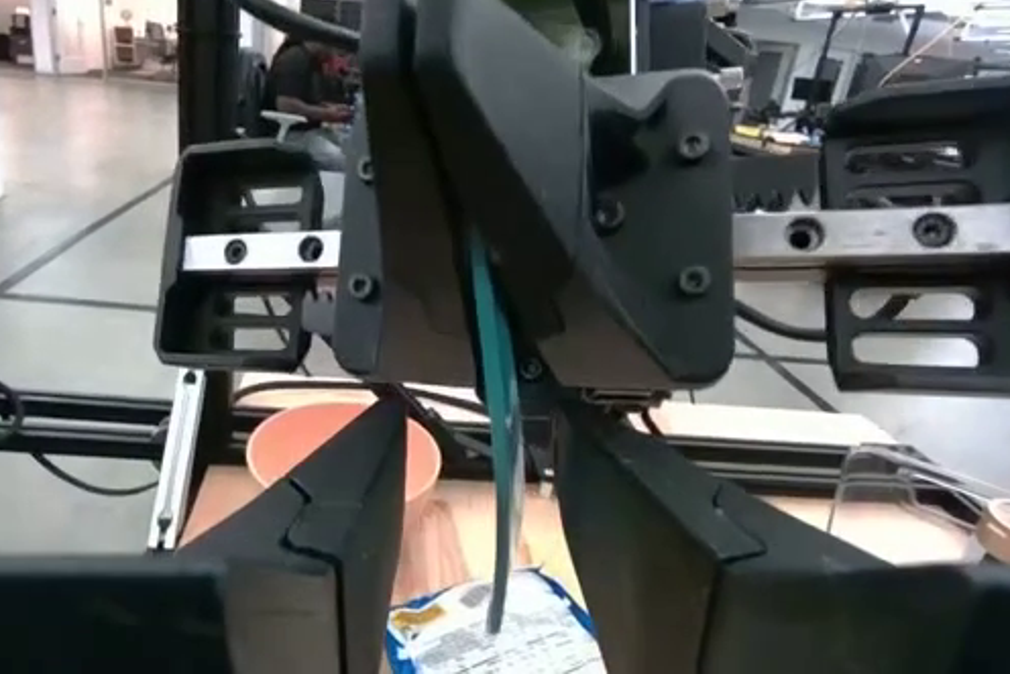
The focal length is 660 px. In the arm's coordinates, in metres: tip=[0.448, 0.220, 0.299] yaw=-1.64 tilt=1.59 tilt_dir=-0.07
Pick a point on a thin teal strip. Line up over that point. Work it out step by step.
Thin teal strip: at (493, 381)
Where the gripper would land: (482, 423)
Gap right in the picture ≈ 0.003 m
Gap up in the picture ≈ 0.007 m
Picture right, in the arm's axes = (cos(yaw), sin(yaw)) = (cos(-1.64), sin(-1.64)) = (-0.069, -0.998)
Picture up, in the arm's axes = (-sin(yaw), cos(yaw)) = (0.998, -0.069)
Move = gap right * picture right + gap up * picture up = 0.003 * (-0.069, -0.998) + 0.007 * (0.998, -0.069) = (0.007, -0.003) m
New position = tip + move = (0.448, 0.220) + (0.007, -0.003) = (0.455, 0.217) m
Length of the move = sqrt(0.007^2 + (-0.003)^2) = 0.008 m
Already lined up (within 0.02 m)? 0.008 < 0.02, so yes
